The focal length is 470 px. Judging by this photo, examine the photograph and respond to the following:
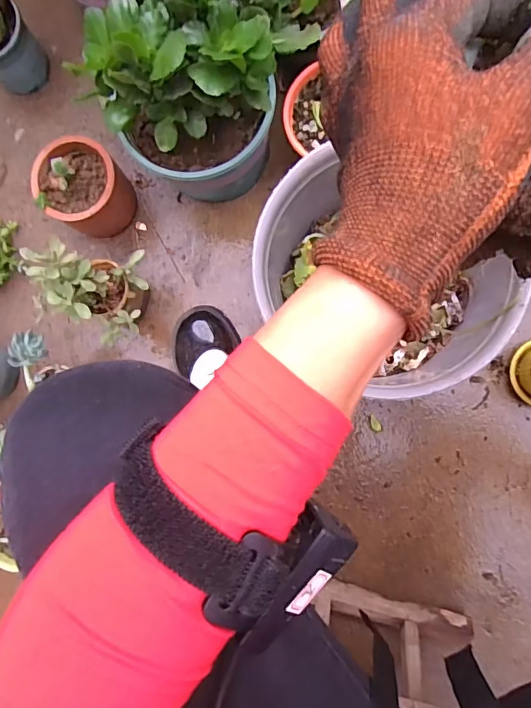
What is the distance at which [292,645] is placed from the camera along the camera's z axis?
309mm

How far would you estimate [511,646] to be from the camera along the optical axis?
2.150ft

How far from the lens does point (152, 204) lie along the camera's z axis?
0.754 m

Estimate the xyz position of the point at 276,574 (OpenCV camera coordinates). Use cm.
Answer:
(0.4, 8.6, 18.2)

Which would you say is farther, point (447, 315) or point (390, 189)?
point (447, 315)

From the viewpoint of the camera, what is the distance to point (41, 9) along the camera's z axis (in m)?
0.793

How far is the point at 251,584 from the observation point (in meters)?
0.179

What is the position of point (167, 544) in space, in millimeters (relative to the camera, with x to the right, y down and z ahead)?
(-35, 67, 166)

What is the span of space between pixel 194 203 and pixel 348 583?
62.3 cm

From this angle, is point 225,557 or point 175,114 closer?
point 225,557

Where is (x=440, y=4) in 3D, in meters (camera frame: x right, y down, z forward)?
(0.060, -0.121, 0.161)

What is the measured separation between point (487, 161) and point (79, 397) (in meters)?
0.200

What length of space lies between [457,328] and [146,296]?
0.458 m

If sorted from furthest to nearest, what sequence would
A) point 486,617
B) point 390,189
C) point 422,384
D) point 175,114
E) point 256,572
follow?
1. point 486,617
2. point 175,114
3. point 422,384
4. point 256,572
5. point 390,189

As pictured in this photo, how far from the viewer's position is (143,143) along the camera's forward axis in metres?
0.640

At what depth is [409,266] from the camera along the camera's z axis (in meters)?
0.157

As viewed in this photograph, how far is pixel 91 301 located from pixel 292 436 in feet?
1.764

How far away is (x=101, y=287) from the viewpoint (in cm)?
59.9

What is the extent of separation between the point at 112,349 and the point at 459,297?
50.4 centimetres

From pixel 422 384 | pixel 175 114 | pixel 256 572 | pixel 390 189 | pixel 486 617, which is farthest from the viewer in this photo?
pixel 486 617

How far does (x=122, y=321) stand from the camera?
63.4cm

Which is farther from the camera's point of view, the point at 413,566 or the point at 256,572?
the point at 413,566

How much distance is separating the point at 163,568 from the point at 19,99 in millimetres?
866
